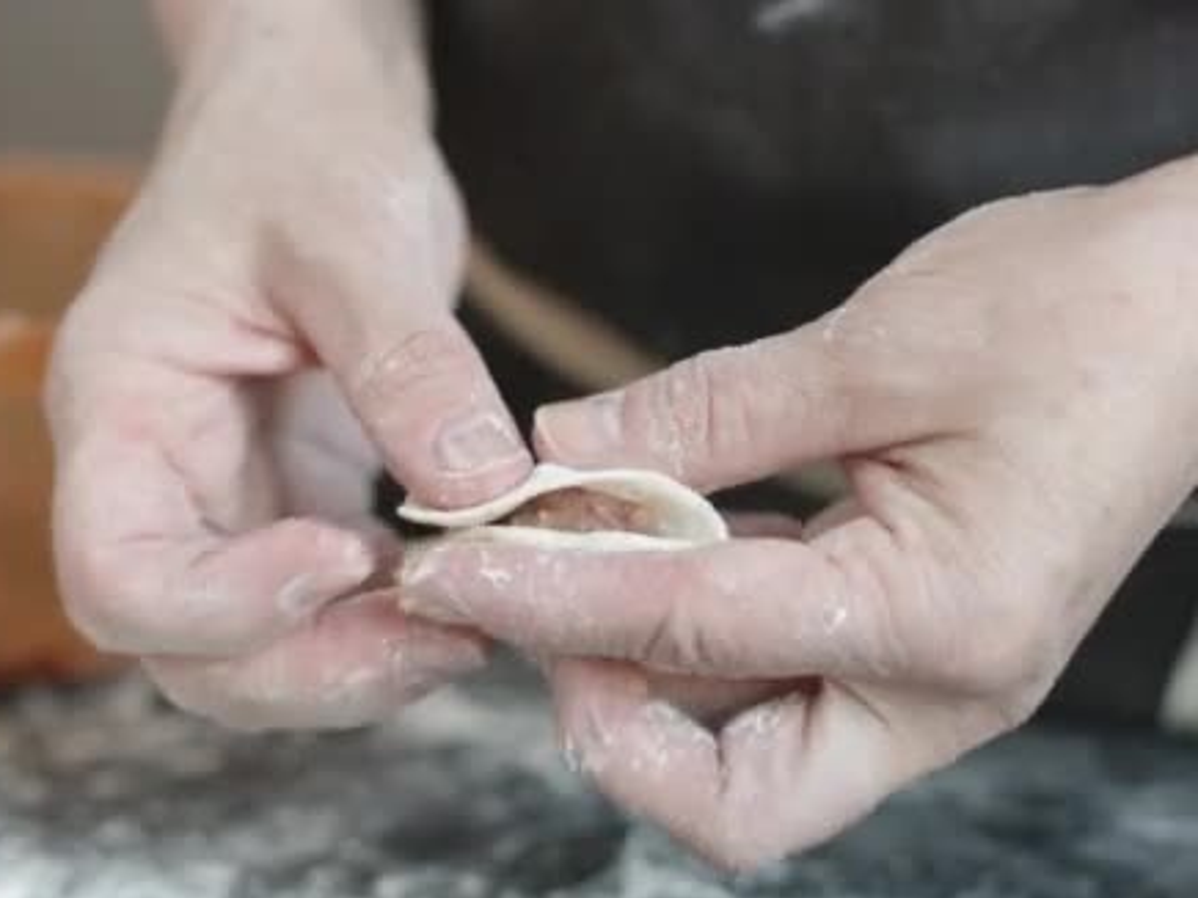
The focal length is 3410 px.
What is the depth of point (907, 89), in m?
0.685
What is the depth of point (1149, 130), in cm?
67.1
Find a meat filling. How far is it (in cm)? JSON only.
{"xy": [587, 513], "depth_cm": 61.1}
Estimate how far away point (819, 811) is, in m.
0.605
